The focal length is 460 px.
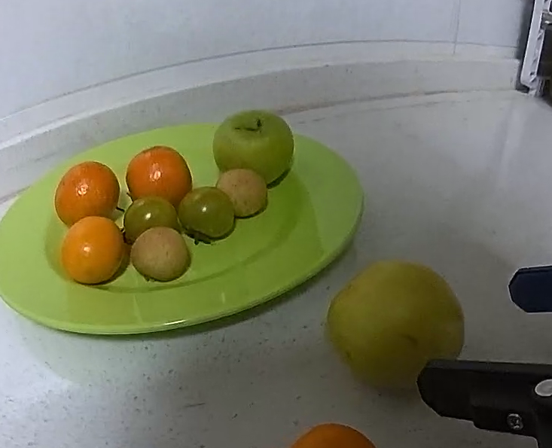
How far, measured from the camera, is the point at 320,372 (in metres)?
0.180

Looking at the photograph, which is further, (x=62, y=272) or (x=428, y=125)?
(x=428, y=125)

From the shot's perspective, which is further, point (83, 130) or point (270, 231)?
point (83, 130)

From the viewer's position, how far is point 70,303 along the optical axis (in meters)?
0.195

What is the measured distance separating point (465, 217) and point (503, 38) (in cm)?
41.8

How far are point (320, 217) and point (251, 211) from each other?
39 mm

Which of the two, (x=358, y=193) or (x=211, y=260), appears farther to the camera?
(x=358, y=193)

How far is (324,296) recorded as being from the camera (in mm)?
219

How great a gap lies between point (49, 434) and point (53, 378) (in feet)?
0.097

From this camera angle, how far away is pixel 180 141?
0.345 meters

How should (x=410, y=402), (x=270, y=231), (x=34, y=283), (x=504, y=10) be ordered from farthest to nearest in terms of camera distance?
(x=504, y=10) → (x=270, y=231) → (x=34, y=283) → (x=410, y=402)

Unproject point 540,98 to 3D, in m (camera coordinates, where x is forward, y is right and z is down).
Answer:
(0.569, 0.363, -0.203)

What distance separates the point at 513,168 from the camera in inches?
13.88

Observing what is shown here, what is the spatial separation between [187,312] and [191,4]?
11.12 inches

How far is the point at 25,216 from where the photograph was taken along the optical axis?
264mm

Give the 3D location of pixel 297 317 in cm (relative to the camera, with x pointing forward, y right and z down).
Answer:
(20.7, 1.0, 4.2)

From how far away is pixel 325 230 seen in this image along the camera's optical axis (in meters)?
0.236

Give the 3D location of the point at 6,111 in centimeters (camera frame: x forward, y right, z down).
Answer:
(31.5, -20.7, -10.2)

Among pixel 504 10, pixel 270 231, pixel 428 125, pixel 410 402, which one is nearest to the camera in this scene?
pixel 410 402

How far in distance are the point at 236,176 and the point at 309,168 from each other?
0.059m

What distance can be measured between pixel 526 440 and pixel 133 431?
0.155m

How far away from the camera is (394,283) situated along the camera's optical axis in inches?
6.18

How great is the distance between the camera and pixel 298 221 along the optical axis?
0.252 meters
